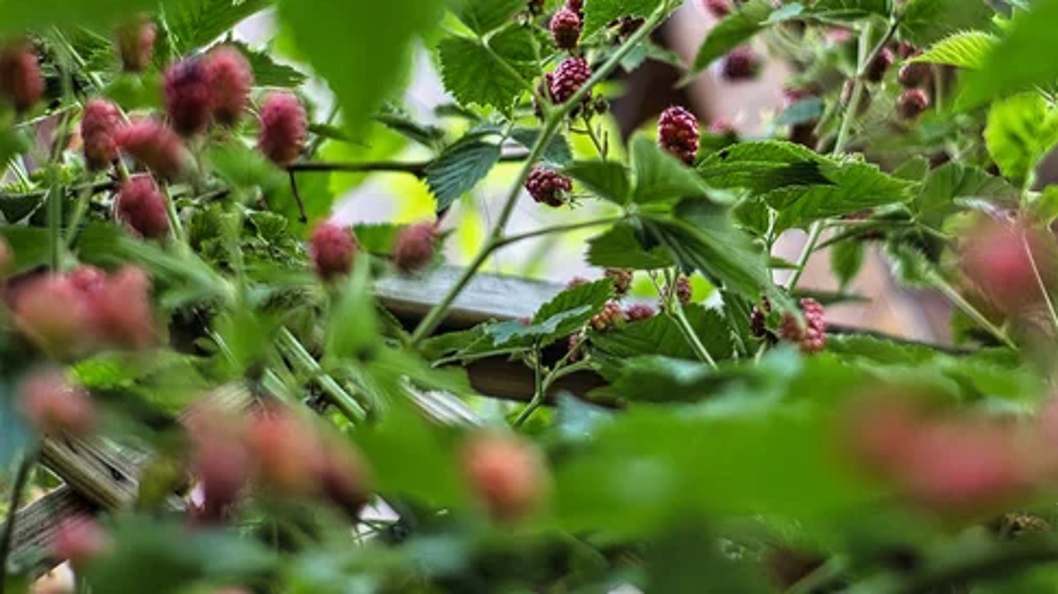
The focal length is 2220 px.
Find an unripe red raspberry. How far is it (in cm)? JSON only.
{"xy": [503, 475], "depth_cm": 54.4}
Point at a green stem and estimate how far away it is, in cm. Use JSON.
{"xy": [547, 138], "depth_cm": 80.6}
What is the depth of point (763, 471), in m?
0.539
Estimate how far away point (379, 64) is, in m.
0.591
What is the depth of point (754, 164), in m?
0.901
